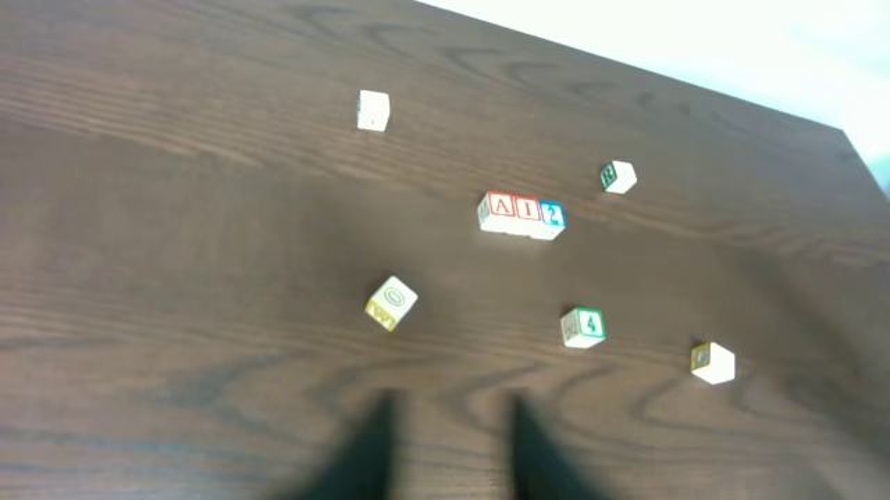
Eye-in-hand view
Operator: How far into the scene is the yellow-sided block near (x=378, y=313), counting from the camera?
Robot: Maybe 38.8 cm.
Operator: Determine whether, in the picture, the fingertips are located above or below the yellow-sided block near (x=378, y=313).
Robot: In the picture, the fingertips are below the yellow-sided block near (x=378, y=313).
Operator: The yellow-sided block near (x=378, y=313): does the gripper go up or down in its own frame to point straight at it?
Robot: The gripper should go down.
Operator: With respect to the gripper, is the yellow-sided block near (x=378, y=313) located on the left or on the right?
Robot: Hmm, left.
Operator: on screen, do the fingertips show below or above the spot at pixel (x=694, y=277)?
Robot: In the image, the fingertips are below the spot at pixel (x=694, y=277).
